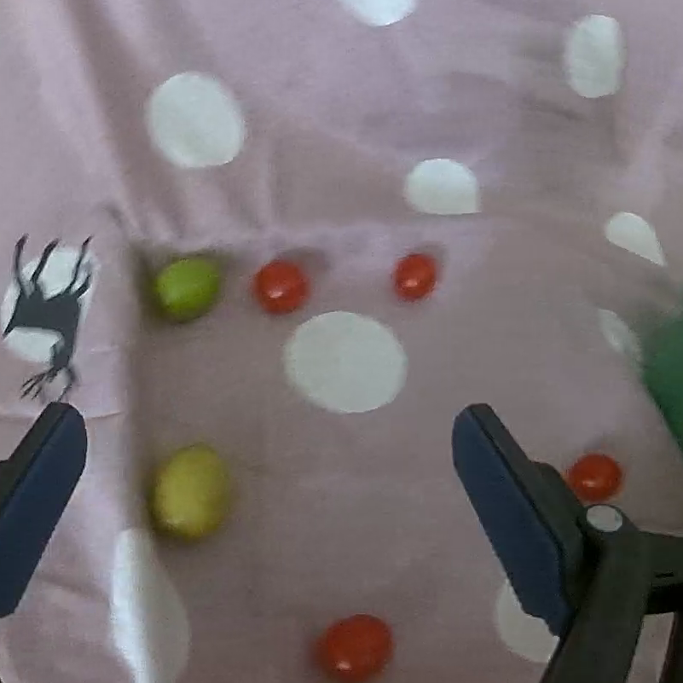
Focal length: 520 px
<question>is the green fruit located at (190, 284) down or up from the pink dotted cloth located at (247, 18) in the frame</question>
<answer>down</answer>
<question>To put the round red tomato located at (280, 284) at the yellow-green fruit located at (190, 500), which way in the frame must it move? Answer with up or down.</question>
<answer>down</answer>
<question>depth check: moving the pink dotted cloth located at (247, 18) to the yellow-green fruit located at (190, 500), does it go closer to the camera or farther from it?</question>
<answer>closer</answer>
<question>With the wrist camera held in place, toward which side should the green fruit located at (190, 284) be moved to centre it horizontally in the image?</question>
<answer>right</answer>
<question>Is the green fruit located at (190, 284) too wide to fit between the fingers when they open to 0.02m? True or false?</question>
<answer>True.</answer>
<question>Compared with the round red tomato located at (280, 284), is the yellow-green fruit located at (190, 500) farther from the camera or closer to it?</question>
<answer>closer</answer>
